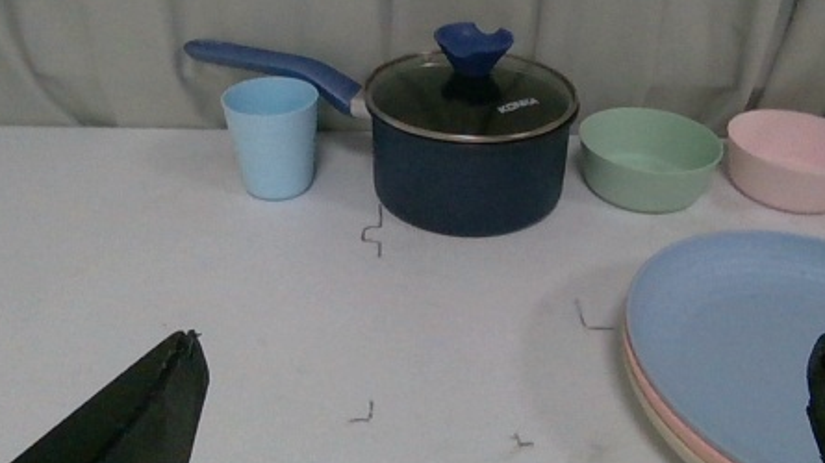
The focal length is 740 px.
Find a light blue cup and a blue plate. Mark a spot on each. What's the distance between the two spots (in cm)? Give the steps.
Light blue cup: at (269, 112), depth ≈ 62.0 cm
Blue plate: at (727, 310), depth ≈ 48.1 cm
Gap in the image plane ≈ 35.7 cm
Depth gap = 62.0 - 48.1 = 13.9 cm
Total distance = sqrt(gap in the image plane^2 + depth gap^2) = sqrt(35.7^2 + 13.9^2) = 38.3 cm
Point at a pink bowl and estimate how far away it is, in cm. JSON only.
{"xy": [809, 145], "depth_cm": 67.1}
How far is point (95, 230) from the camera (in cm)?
57.3
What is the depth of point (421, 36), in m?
0.639
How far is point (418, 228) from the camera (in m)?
0.585
